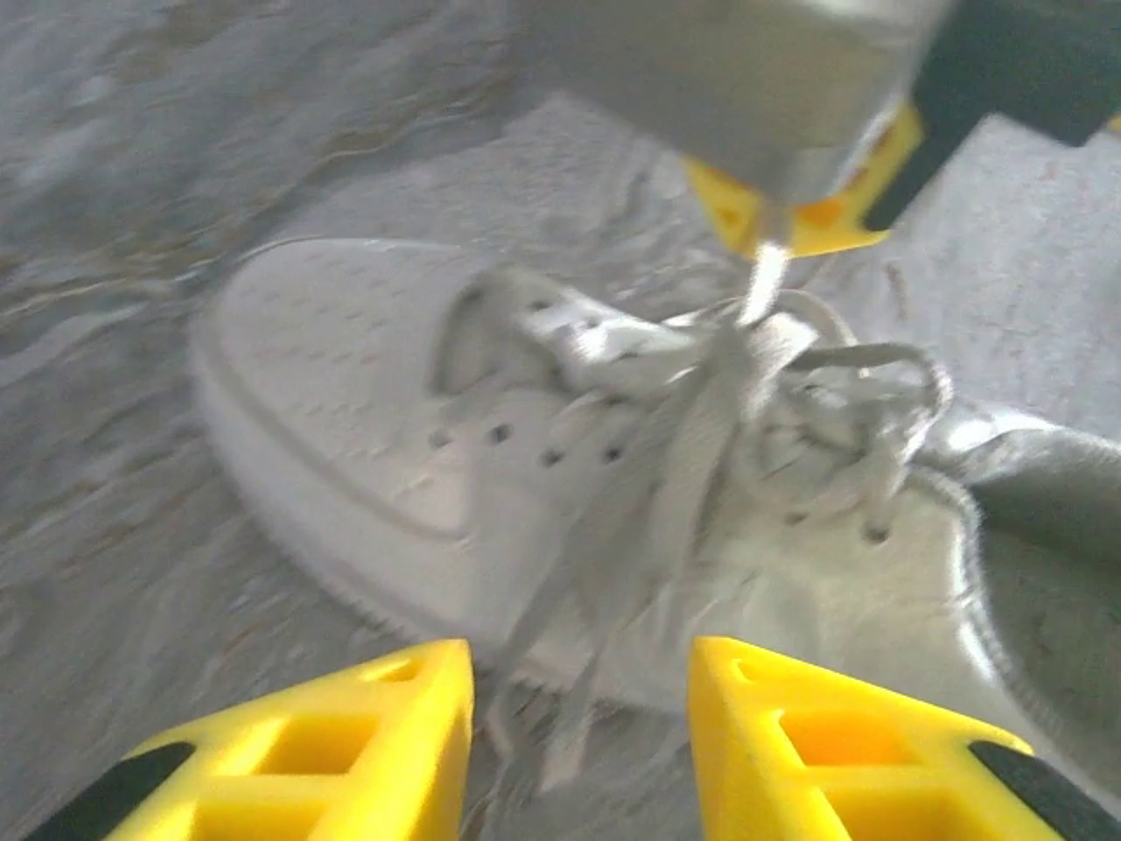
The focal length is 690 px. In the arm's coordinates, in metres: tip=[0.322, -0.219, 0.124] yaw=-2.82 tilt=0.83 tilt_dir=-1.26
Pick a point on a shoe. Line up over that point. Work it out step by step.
Shoe: pixel (531, 472)
Where the gripper would land: (577, 686)
Error right in the image ≈ -0.009 m
Error up in the image ≈ 0.042 m
Image right, in the arm's axes = (cos(yaw), sin(yaw)) = (cos(-2.82), sin(-2.82)) = (-0.949, -0.316)
Image up, in the arm's axes = (-sin(yaw), cos(yaw)) = (0.316, -0.949)
Move = error right · image right + error up · image up = -0.009 · (-0.949, -0.316) + 0.042 · (0.316, -0.949) = (0.022, -0.037) m
Target = tip + move = (0.322, -0.219) + (0.022, -0.037) = (0.344, -0.256) m
Distance to move = √(0.022² + (-0.037)²) = 0.043 m
Lined up before moving (within 0.02 m)? 0.043 ≥ 0.02, so no
